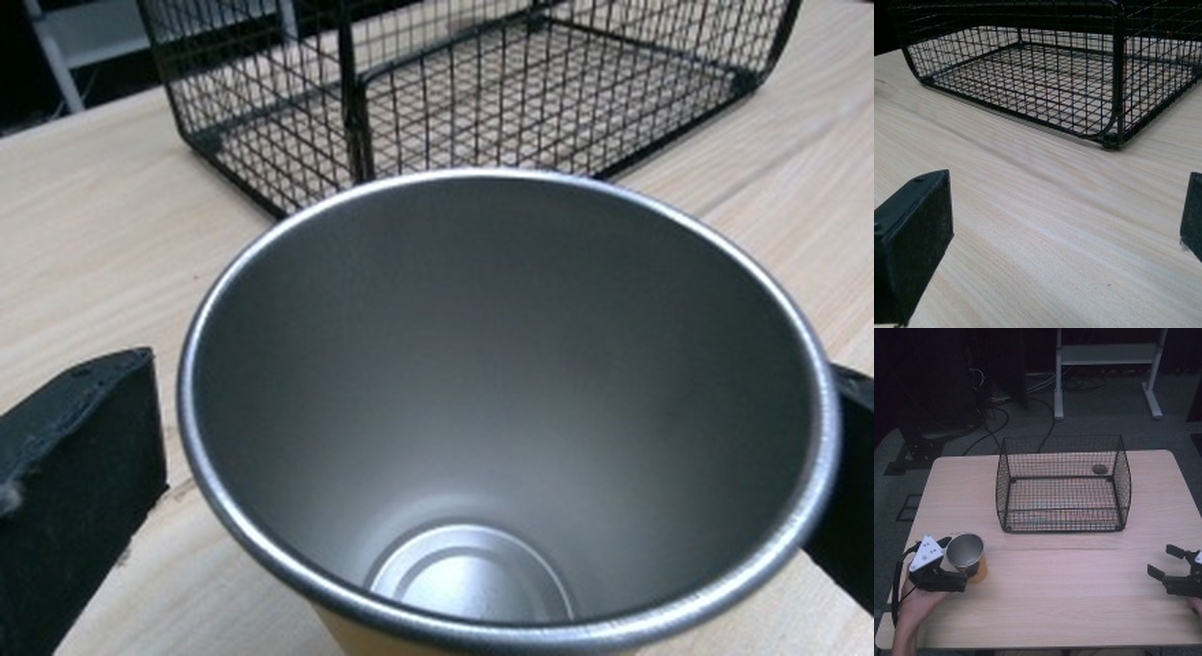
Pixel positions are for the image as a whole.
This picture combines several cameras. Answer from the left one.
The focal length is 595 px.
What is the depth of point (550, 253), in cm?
10.6
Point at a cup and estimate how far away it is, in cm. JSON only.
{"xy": [511, 411], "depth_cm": 13.0}
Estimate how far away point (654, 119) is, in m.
0.364
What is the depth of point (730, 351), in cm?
8.8
